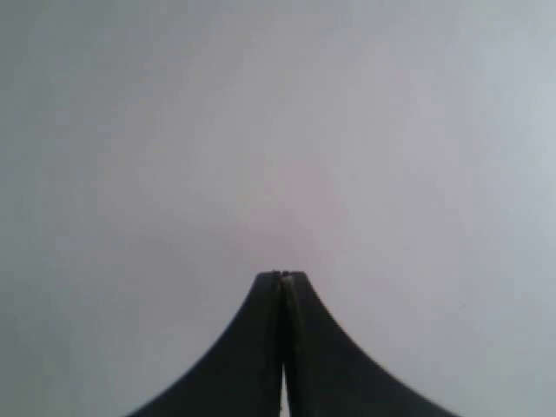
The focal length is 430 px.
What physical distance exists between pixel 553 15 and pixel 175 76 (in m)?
0.342

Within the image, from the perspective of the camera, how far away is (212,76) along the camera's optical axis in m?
0.391

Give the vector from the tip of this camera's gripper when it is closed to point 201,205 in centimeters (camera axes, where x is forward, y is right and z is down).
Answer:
(26.8, -6.9, -1.7)

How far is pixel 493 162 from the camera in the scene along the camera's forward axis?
380mm

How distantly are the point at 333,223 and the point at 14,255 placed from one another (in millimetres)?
290

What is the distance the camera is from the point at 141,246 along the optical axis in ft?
1.275

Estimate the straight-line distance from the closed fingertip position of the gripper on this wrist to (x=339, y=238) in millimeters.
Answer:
268

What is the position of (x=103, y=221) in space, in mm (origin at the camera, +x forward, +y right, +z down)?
(389, -156, 30)

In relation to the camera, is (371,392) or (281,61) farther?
(281,61)

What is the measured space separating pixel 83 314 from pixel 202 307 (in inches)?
4.21

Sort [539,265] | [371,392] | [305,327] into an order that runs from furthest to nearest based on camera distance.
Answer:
[539,265] → [305,327] → [371,392]

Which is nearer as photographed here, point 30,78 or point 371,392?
point 371,392

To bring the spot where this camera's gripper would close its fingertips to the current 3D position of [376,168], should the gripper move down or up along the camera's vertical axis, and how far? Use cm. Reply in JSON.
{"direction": "up", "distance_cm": 5.1}

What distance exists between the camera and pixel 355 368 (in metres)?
0.072

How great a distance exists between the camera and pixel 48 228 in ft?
1.282

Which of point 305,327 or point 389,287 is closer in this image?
point 305,327

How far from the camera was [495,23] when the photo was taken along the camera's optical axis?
15.19 inches

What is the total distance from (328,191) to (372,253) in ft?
0.220

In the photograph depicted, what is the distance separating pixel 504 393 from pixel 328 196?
22.5cm

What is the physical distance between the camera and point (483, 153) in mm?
380

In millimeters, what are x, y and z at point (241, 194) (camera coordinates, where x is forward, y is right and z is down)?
(386, -32, 4)

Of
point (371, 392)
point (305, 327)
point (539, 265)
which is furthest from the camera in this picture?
point (539, 265)

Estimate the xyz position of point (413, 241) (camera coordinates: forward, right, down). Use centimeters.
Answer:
(38.0, 12.1, 4.6)

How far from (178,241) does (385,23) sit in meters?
0.271

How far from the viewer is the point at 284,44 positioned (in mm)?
390

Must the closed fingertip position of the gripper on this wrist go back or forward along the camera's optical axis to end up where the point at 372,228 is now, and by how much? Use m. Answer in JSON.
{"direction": "forward", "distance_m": 0.262}

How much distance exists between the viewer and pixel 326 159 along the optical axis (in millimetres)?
384
